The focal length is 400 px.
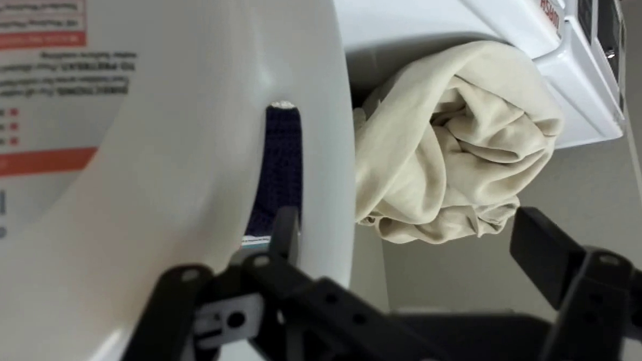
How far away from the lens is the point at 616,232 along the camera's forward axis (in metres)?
0.945

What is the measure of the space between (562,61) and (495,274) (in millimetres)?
713

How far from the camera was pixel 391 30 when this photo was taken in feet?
1.043

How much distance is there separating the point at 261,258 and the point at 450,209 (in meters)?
0.563

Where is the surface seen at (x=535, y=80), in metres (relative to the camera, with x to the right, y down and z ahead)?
(0.225, -0.105, 0.410)

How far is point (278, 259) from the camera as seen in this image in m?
0.117

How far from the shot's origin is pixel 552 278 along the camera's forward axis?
130mm

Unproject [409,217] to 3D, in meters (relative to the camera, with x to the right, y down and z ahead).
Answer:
(0.095, 0.040, 0.422)

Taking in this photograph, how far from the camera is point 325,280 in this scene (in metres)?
0.099

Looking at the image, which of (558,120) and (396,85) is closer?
(396,85)

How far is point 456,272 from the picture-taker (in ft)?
3.459

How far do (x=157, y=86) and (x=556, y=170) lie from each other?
1073 mm

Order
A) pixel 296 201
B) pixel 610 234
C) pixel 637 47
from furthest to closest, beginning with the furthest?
pixel 637 47, pixel 610 234, pixel 296 201

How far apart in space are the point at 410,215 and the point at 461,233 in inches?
11.09

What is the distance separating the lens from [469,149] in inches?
20.37

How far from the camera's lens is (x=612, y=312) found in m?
0.086

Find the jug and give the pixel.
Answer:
[197, 143]

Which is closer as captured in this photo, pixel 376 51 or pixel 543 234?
pixel 543 234
